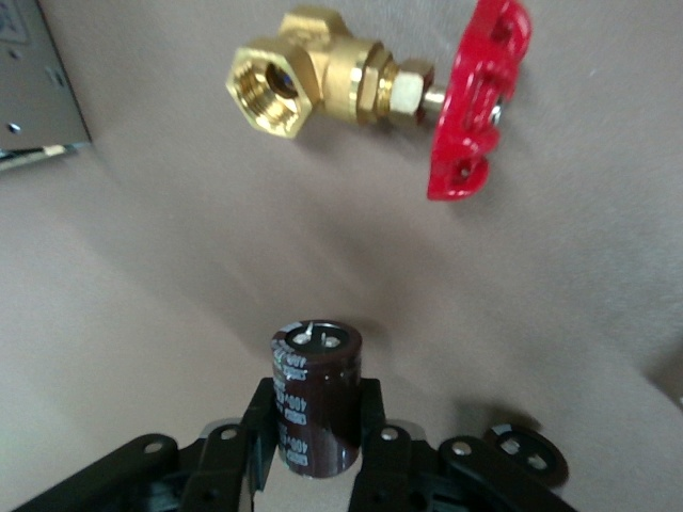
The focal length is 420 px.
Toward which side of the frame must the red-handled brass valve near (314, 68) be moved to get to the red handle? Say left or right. right
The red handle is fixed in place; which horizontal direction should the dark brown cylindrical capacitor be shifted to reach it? right
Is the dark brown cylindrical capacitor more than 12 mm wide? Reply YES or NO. YES
